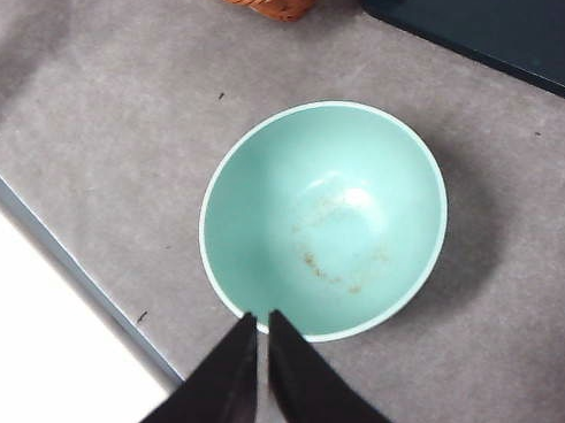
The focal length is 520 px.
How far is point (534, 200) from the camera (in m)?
0.265
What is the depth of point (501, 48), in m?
0.294
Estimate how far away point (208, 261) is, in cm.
26.5
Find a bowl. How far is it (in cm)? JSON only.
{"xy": [323, 216], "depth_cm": 30.3}
